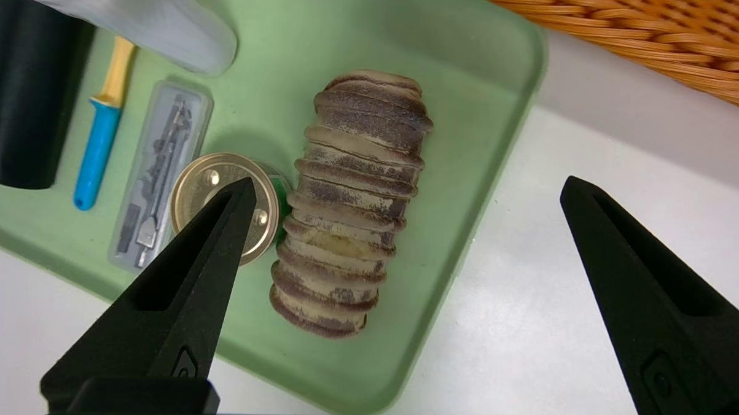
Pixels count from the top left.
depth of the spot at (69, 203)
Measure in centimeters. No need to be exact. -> The depth is 28 centimeters.
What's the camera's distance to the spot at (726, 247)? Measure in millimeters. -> It's 231 millimeters away.
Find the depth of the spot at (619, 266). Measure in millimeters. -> It's about 94 millimeters away.
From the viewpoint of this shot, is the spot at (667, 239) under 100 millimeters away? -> No.
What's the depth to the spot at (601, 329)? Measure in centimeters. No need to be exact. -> Somewhere near 24 centimeters.
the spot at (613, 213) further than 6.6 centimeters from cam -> Yes.
